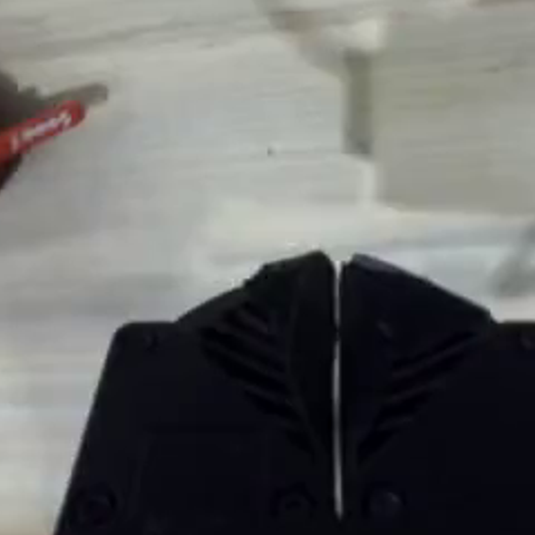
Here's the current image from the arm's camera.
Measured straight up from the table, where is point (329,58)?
It's 0 millimetres up.

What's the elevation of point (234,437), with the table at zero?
It's 174 millimetres up.

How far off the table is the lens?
It's 256 millimetres up.

